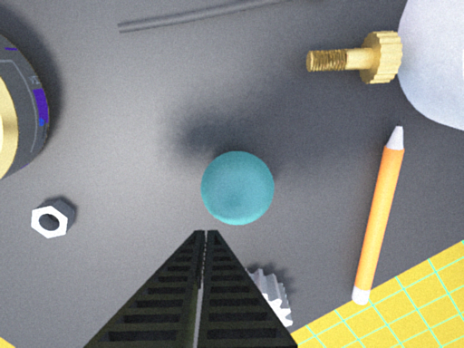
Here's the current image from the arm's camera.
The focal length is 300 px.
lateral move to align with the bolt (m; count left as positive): -0.08
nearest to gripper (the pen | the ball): ball
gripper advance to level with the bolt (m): 0.04
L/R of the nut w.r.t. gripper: left
